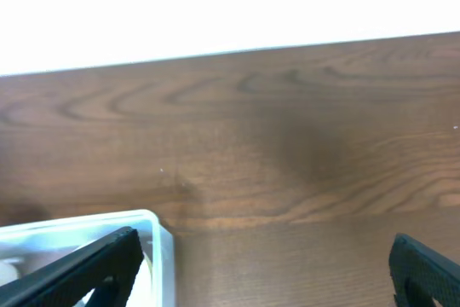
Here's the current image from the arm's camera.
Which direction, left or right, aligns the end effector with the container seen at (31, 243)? Left.
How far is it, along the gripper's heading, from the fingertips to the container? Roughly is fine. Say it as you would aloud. Eight inches.
